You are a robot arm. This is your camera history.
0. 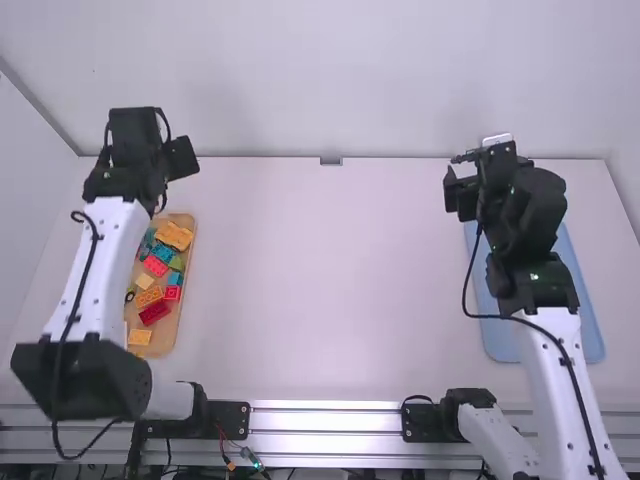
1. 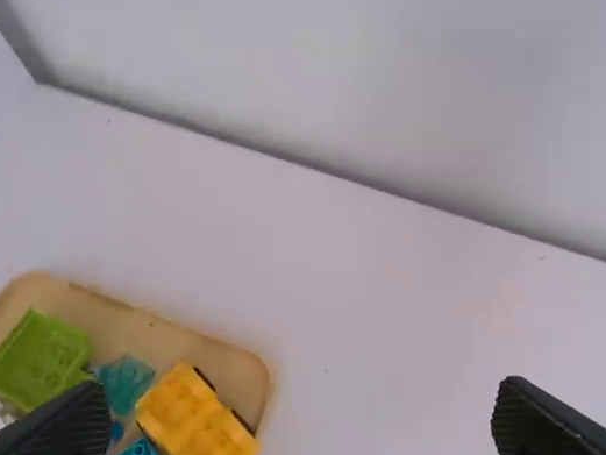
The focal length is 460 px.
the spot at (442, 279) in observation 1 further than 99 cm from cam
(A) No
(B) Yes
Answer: A
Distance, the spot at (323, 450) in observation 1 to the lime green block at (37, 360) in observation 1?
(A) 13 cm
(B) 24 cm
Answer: B
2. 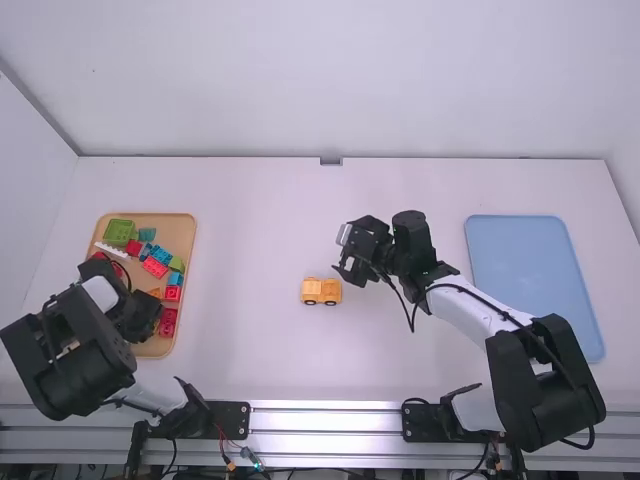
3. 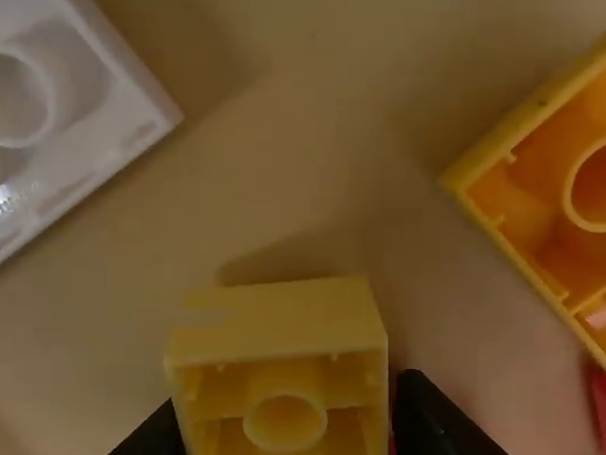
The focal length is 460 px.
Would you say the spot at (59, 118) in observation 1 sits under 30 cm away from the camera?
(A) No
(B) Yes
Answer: A
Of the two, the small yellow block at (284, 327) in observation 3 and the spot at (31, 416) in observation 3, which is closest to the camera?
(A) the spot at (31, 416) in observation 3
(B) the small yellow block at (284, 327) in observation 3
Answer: B
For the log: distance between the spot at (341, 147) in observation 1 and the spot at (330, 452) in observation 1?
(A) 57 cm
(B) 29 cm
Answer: B
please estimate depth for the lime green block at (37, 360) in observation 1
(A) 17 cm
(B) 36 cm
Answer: B
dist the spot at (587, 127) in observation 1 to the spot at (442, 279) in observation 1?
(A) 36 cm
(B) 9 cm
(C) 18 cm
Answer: C
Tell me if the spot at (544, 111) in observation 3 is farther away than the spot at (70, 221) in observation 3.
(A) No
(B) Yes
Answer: A
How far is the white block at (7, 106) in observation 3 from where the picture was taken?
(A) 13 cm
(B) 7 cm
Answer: B
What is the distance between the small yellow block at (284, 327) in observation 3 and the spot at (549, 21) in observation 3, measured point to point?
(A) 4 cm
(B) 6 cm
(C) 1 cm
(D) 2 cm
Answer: B
